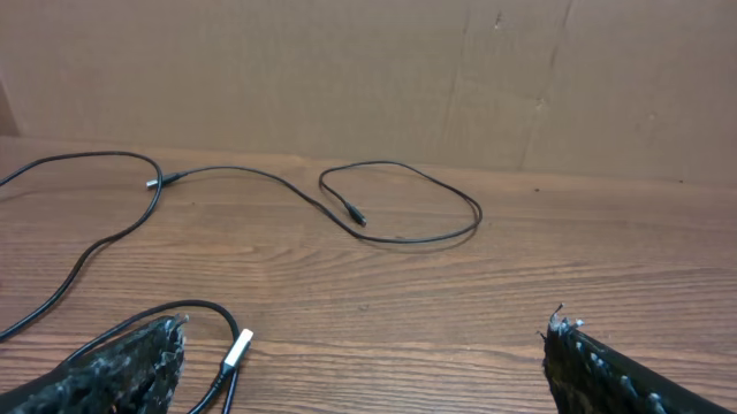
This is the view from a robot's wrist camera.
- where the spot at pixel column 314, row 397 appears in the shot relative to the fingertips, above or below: Below.
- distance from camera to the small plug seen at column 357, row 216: 0.46 meters.
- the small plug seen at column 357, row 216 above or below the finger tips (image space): Above.
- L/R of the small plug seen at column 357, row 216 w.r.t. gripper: Left.
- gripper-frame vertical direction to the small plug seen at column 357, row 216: Down.
